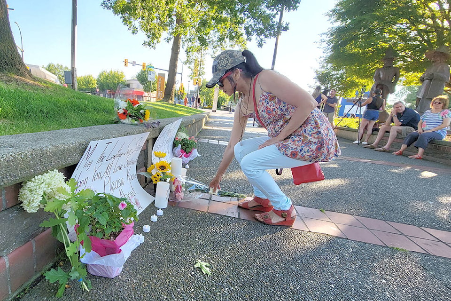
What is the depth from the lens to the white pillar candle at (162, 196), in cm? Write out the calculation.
Edge pixels: (164, 181), (160, 208)
Actual span parallel to the image plane ≈ 26.6 cm
Span in pixels = √((164 − 160)² + (208 − 181)²) = 27 px
Focal length ≈ 220 px
Distance = focal length × actual span ÷ span in pixels = 220 × 26.6 ÷ 27 = 216.7 cm
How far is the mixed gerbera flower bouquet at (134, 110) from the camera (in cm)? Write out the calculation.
Edge pixels: (115, 111), (149, 111)
Actual span parallel to the image plane ≈ 37.0 cm
Span in pixels = 149 − 115 = 34 px
Distance = focal length × actual span ÷ span in pixels = 220 × 37.0 ÷ 34 = 239.4 cm
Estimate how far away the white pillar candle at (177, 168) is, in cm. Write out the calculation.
Edge pixels: (177, 157), (175, 176)
Actual span parallel to the image plane ≈ 22.2 cm
Span in pixels = √((177 − 175)² + (176 − 157)²) = 19 px
Distance = focal length × actual span ÷ span in pixels = 220 × 22.2 ÷ 19 = 257.1 cm
